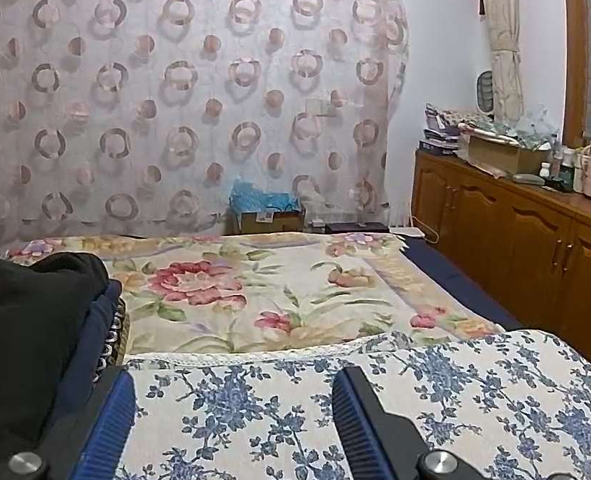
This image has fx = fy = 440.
Operator: What's the camera depth reading for the surface at (56, 142)? A rough figure will do.
Robot: 1.8 metres.
Operator: At what distance from the camera does the surface at (520, 245) appear? A rough figure will do.
Robot: Estimated at 1.7 metres.
Operator: The surface at (189, 91) further away than the surface at (502, 442)? Reply YES or NO.
Robot: YES
Operator: Along the viewing direction, how far away is the surface at (335, 459)? A rough figure will do.
Robot: 0.3 metres, roughly.
Operator: I want to know how far the surface at (325, 449) is from the camera. A rough figure will do.
Robot: Close to 0.3 metres.
Operator: How far off is the surface at (407, 68) from whoever took this picture? A rough figure will do.
Robot: About 2.2 metres from the camera.
